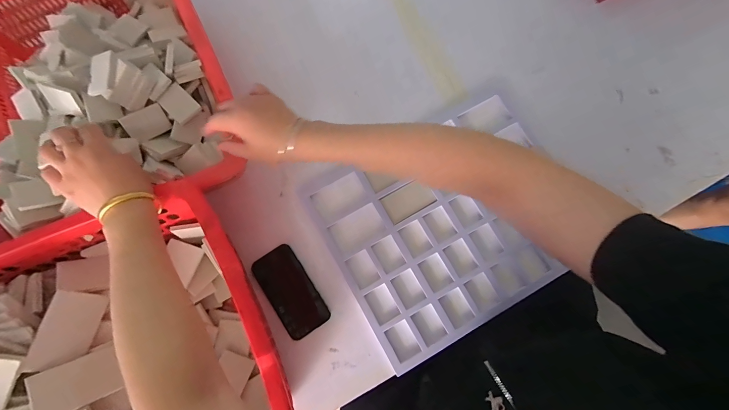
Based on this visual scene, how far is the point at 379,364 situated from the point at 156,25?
66.4cm

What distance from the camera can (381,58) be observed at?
0.629 m

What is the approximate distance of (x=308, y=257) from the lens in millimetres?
544

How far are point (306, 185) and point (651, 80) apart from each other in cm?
81.5

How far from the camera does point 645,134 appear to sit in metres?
0.697

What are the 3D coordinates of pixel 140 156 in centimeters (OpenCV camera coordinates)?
(-30.9, -6.7, 43.6)

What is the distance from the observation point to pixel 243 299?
36.1 centimetres

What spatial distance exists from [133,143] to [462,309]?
0.549 m

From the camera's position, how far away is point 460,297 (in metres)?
0.526

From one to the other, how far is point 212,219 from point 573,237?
0.387 m

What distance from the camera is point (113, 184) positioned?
352mm

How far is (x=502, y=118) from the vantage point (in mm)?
571

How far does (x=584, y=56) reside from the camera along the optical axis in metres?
0.788

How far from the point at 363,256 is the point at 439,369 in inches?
8.64

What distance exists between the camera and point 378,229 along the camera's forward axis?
0.548m

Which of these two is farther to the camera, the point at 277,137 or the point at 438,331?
the point at 438,331

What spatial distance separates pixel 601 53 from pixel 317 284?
0.850m

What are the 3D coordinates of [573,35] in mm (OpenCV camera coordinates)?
(500, -406, 759)

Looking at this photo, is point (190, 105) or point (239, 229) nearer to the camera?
point (190, 105)

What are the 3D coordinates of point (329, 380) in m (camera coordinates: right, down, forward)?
(-0.058, 0.288, 0.520)

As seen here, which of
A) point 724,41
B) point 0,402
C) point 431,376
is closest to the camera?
point 0,402

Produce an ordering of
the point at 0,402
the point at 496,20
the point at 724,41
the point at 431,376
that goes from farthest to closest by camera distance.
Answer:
the point at 496,20, the point at 724,41, the point at 431,376, the point at 0,402

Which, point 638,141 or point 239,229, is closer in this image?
point 239,229
